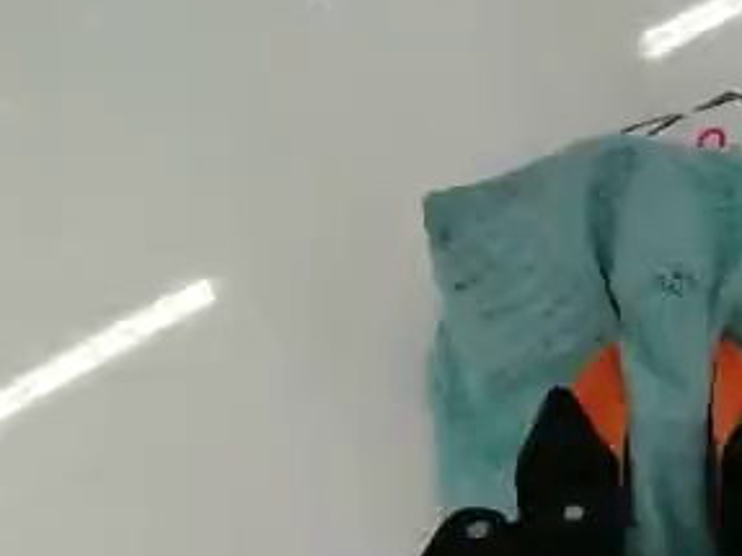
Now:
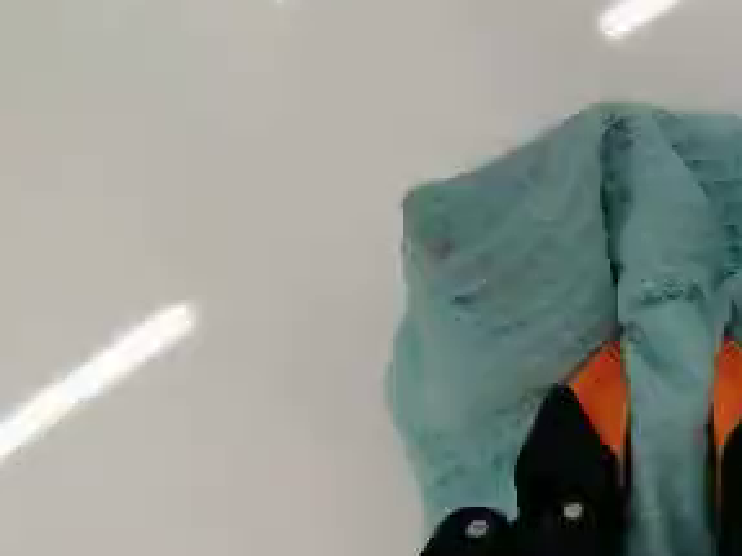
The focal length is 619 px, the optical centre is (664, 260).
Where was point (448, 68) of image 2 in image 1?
[622, 21]
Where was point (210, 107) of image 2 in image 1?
[415, 37]
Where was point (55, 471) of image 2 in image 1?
[254, 334]
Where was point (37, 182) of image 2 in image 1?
[257, 86]
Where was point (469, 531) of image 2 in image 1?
on the gripper
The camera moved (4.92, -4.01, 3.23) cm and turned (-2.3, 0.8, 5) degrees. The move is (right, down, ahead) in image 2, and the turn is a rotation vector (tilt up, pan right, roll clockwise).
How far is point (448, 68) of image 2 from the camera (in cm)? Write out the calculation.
Match in image 1: (622, 21)
Lens distortion: small
With the camera's turn undone = (622, 21) rotated by (2.3, -0.8, -5) degrees = (590, -3)
Disparity in x = 590 - 448 = 142 px
Pixels from centre = 590 - 664 = -74 px
Depth = (focal length * move right - pixels from centre * move ahead) / disparity = (619 * 4.92 - (-74) * 3.23) / 142 = (3045.48 - (-239.02)) / 142 = 3284.5 / 142 = 23.1 cm
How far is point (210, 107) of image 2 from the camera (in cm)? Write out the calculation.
Match in image 1: (415, 37)
Lens distortion: small
With the camera's turn undone = (415, 37) rotated by (2.3, -0.8, -5) degrees = (381, 31)
Disparity in x = 381 - 210 = 171 px
Pixels from centre = 381 - 664 = -283 px
Depth = (focal length * move right - pixels from centre * move ahead) / disparity = (619 * 4.92 - (-283) * 3.23) / 171 = (3045.48 - (-914.09)) / 171 = 3959.57 / 171 = 23.2 cm
